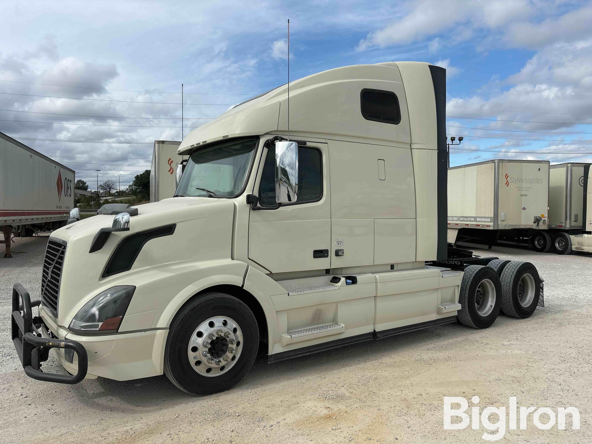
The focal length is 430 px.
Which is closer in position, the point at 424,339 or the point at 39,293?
the point at 424,339

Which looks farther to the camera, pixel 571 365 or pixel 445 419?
pixel 571 365

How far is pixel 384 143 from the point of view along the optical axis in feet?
18.0

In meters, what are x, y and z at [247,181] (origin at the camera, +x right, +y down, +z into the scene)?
(-0.49, -0.41, 4.39)

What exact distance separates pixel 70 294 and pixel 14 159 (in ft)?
47.6

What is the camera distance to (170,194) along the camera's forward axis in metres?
11.5

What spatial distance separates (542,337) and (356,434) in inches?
158

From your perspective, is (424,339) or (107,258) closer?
(107,258)

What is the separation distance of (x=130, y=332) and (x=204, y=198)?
1.56 metres

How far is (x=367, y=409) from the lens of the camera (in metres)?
3.83

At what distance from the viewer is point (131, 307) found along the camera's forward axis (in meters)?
3.67

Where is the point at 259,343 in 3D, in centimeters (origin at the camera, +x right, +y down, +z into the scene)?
(-39, 131, 461)

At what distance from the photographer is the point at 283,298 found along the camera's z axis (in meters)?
4.50

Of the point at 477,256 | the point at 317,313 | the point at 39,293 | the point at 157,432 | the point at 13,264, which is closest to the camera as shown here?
the point at 157,432

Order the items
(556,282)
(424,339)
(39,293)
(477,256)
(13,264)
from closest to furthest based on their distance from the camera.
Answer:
(424,339), (477,256), (39,293), (556,282), (13,264)

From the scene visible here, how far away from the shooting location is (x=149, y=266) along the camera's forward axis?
3863 mm

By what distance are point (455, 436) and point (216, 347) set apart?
2192 millimetres

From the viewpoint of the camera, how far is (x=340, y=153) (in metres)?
5.07

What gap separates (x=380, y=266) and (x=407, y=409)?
2.04 meters

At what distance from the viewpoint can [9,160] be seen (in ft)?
49.0

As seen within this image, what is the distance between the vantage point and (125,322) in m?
3.66

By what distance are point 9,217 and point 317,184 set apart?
14127 millimetres

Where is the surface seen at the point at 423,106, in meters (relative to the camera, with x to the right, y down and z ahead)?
(1.74, -1.57, 5.84)
